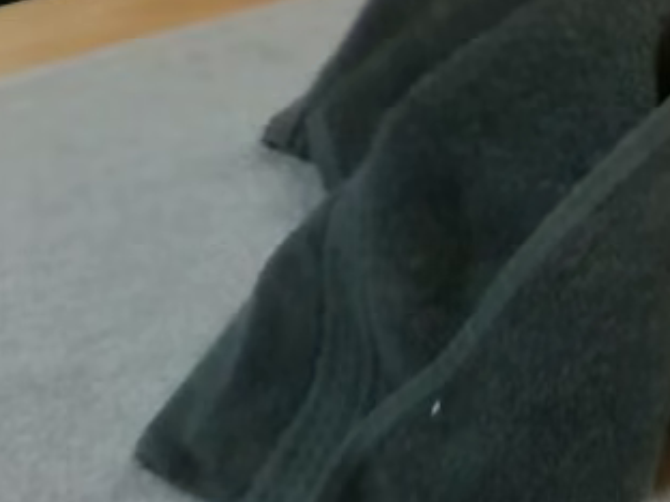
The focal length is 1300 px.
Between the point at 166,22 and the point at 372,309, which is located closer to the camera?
the point at 372,309

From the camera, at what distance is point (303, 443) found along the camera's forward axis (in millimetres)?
395

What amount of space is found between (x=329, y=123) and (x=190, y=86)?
0.270ft

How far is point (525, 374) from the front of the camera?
333 millimetres

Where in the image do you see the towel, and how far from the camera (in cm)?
(578, 262), 32.3 cm

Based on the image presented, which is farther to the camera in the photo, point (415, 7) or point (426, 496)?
point (415, 7)

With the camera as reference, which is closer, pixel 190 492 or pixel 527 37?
pixel 527 37

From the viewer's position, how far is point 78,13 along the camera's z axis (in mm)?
548

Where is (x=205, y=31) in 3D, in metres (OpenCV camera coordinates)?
(-0.050, -0.084, 0.516)

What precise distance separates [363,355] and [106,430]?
104mm

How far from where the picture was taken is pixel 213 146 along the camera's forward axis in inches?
19.07

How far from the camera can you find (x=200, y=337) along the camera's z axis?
1.452 ft

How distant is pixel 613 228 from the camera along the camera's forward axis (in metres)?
0.32

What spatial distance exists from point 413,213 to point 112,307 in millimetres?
145

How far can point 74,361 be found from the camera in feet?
1.50

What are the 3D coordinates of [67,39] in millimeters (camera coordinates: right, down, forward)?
(-108, -85, 542)

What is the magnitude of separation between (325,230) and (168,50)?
15.2cm

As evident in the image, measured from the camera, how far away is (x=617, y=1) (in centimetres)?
34.1
